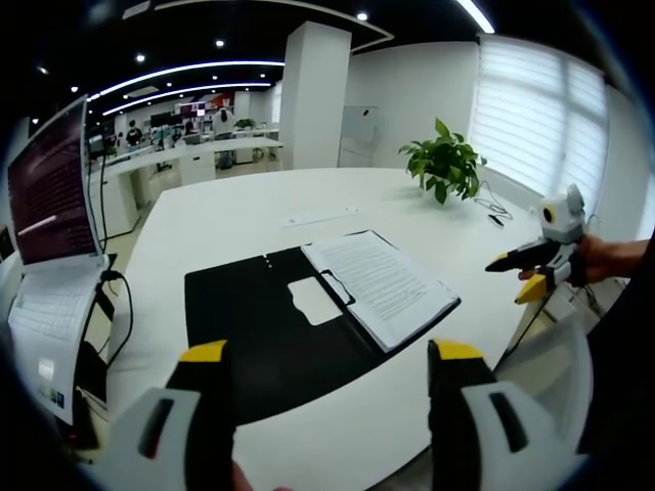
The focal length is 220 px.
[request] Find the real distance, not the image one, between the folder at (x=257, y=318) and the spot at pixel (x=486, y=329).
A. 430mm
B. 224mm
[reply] A
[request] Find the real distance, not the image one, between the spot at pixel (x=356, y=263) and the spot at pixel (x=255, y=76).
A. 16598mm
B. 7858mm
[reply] B
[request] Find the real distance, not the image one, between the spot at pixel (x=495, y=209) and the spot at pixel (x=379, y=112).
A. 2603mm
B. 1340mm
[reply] A
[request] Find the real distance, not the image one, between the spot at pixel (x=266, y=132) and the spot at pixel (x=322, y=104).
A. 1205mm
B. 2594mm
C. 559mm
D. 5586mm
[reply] B
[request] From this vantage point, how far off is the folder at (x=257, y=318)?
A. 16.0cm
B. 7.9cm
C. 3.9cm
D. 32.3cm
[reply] D
